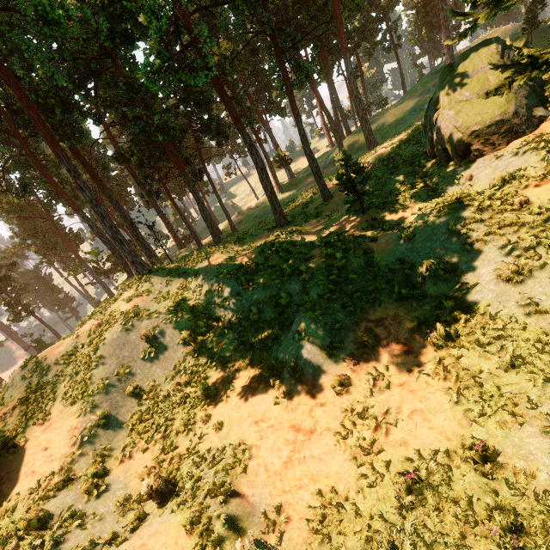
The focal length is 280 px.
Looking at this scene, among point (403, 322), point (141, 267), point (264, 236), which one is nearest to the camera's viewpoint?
point (403, 322)

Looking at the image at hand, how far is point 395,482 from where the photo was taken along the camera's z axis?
5102 millimetres

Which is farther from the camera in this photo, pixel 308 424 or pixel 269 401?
pixel 269 401

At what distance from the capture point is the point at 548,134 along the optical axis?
30.5 ft

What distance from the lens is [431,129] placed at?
46.6 ft

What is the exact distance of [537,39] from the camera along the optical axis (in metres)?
30.9

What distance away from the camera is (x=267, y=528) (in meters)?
5.42

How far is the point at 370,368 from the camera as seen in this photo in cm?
765

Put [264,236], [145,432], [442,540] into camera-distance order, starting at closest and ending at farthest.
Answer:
[442,540] → [145,432] → [264,236]

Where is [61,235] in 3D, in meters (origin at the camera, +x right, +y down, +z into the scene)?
(-35.12, -6.57, 45.22)

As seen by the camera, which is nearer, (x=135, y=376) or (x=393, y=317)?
(x=393, y=317)

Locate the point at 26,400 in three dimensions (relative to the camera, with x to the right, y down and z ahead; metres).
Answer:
(-11.56, 5.85, 12.78)

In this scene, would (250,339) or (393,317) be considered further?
(250,339)

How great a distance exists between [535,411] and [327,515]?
421cm

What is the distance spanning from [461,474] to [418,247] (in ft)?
22.1

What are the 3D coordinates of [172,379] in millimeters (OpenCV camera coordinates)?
(-4569, 4645, 12234)

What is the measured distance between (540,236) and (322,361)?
6.39 metres

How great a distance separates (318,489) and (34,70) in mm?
29009

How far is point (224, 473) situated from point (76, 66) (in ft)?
90.2

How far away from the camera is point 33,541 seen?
677 cm

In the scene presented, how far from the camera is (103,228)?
1656 cm

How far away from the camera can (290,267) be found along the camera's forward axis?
42.2 ft

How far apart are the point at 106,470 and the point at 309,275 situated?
389 inches
